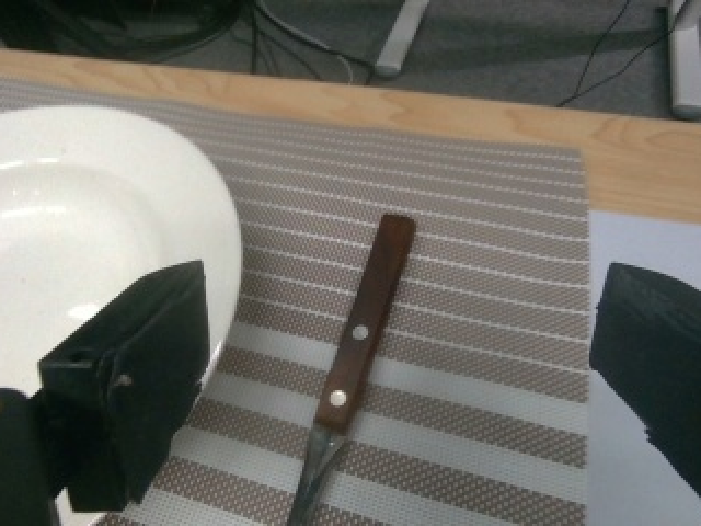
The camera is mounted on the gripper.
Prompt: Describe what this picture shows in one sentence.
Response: A robot gripper is held over a table with a white plate and a wooden-handled utensil on a striped grey-brown placemat.

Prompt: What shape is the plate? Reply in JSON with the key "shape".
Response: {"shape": "round"}

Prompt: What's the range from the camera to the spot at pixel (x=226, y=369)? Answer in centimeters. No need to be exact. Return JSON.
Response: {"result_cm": 19}

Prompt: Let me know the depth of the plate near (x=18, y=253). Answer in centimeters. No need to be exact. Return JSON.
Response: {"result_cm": 22}

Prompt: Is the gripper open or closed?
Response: The gripper is open.

